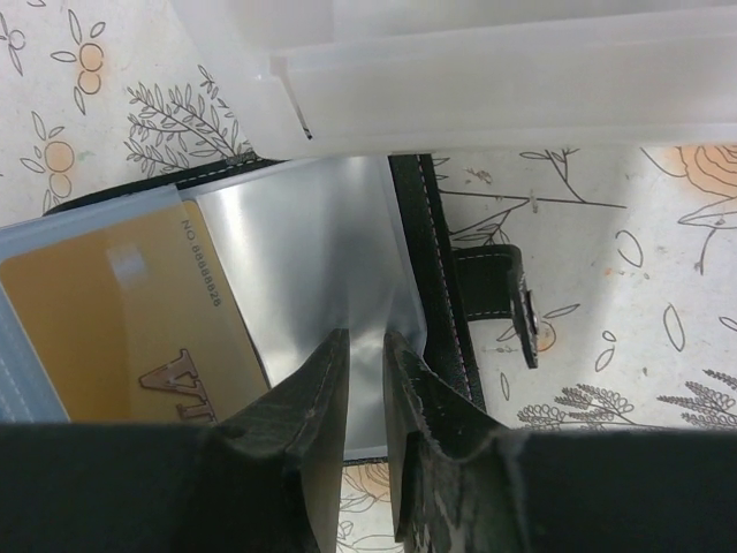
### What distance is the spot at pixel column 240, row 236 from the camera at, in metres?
0.147 m

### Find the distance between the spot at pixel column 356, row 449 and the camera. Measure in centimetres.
16.1 cm

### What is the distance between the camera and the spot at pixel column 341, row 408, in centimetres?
11.6 cm

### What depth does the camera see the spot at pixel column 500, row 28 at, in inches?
3.6 in

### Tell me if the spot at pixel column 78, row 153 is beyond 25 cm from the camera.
no

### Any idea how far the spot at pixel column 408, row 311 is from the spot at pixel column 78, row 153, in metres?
0.128 m

